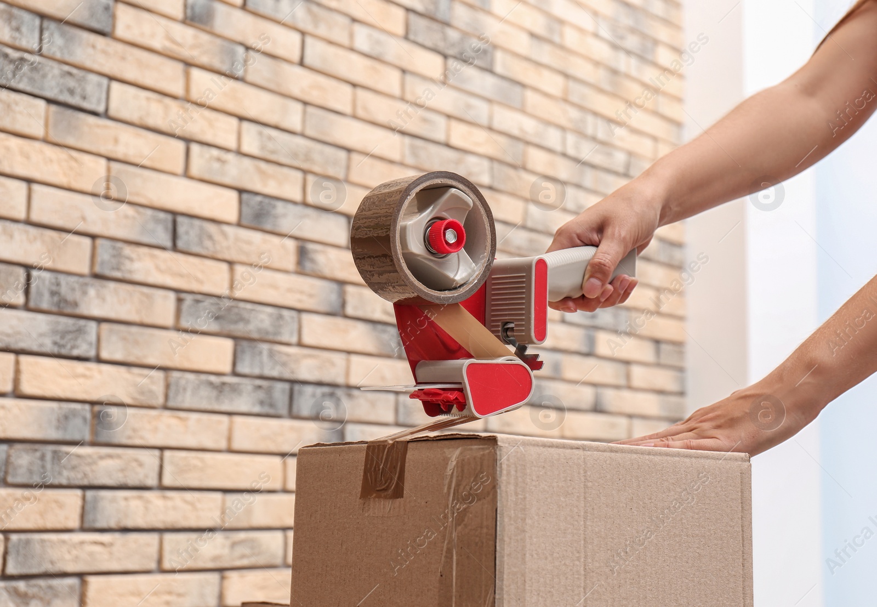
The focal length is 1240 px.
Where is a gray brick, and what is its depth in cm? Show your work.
Position in the image: (81, 466)
Edge pixels: (6, 464), (157, 467)
Size in the image = sqrt((157 - 6)^2 + (467 - 464)^2) = 151 px
Actual size ≈ 17.2 cm
Depth = focal length * actual size / size in the image = 1240 * 17.2 / 151 = 141.2 cm
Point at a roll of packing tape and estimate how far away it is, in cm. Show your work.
Position in the image: (411, 234)
Edge pixels: (350, 245), (495, 234)
Size in the image = sqrt((495 - 350)^2 + (245 - 234)^2) = 145 px
Actual size ≈ 12.0 cm
Depth = focal length * actual size / size in the image = 1240 * 12.0 / 145 = 102.6 cm
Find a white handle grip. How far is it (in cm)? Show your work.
Position in the image: (575, 270)
Edge pixels: (548, 276), (636, 257)
Size in the image = sqrt((636 - 548)^2 + (276 - 257)^2) = 90 px
Actual size ≈ 8.4 cm
Depth = focal length * actual size / size in the image = 1240 * 8.4 / 90 = 115.7 cm
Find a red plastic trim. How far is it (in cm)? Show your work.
Position in the image: (540, 300)
Edge pixels: (540, 340), (541, 260)
Size in the image = sqrt((541 - 540)^2 + (340 - 260)^2) = 80 px
Actual size ≈ 7.0 cm
Depth = focal length * actual size / size in the image = 1240 * 7.0 / 80 = 108.5 cm
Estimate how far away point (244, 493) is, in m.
1.571
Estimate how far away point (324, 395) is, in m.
1.686
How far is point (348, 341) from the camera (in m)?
1.731
